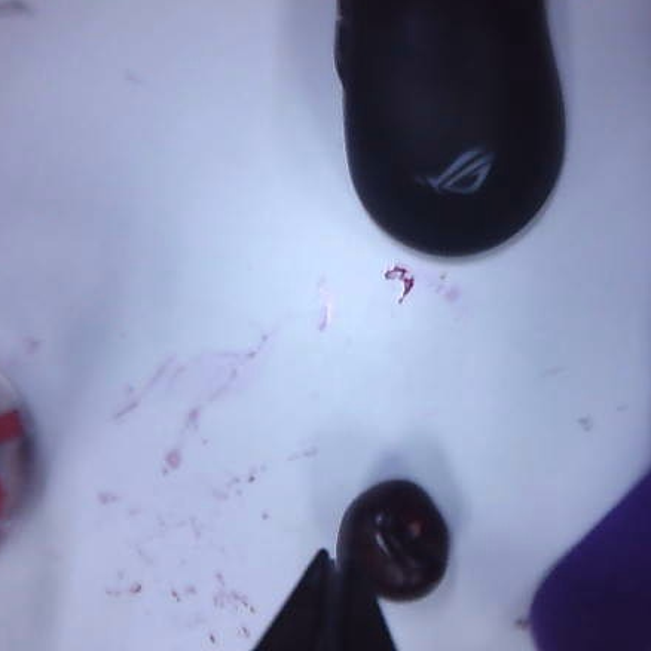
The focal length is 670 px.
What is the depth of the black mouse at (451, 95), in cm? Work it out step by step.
Real size ≈ 6.6 cm
Opposite edges: (344, 95), (561, 95)
Apparent size = 561 - 344 = 217 px
Depth = focal length · real size / apparent size = 670 · 6.6 / 217 = 20.4 cm
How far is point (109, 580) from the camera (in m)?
0.197
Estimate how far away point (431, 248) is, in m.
0.211
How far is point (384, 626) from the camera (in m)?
0.079
